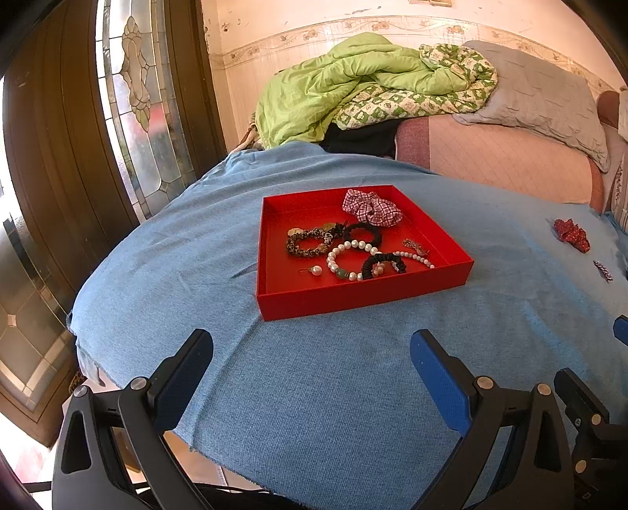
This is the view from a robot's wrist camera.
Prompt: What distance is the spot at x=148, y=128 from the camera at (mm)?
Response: 703 mm.

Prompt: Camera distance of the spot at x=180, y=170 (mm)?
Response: 925 mm.

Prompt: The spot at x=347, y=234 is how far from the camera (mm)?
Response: 330 mm.

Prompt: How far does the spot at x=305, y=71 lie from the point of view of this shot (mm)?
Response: 651 mm.

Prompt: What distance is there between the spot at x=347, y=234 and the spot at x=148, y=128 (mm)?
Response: 957 mm.

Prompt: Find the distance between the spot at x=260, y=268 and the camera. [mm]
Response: 258 mm.

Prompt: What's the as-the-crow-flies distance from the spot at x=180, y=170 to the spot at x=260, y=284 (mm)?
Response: 986 mm.

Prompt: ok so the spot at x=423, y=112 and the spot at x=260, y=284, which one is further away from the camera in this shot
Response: The spot at x=423, y=112.

